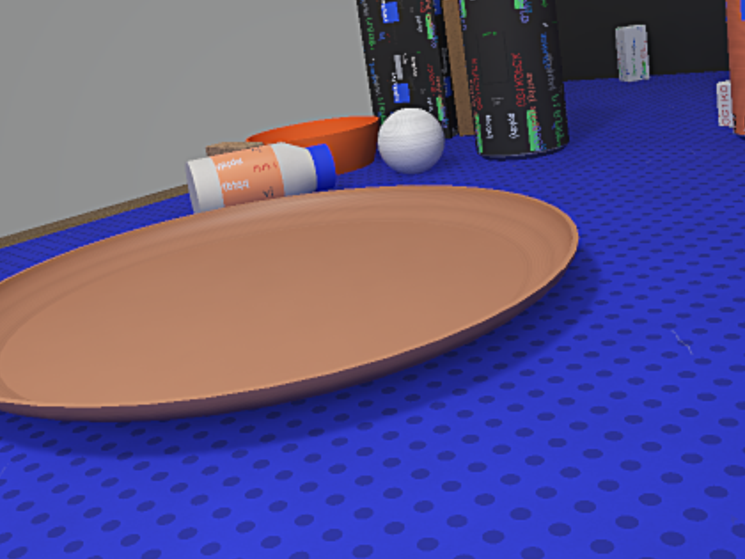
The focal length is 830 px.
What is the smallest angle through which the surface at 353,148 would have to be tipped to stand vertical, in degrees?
14 degrees
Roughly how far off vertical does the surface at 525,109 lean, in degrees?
0 degrees
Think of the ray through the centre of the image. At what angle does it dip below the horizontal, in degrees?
18 degrees
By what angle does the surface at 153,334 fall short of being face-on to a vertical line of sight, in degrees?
0 degrees
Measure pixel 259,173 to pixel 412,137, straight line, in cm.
11.2 cm
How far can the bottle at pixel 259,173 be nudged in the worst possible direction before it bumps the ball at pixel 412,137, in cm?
4.4 cm
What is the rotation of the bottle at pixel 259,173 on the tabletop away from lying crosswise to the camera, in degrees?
21 degrees
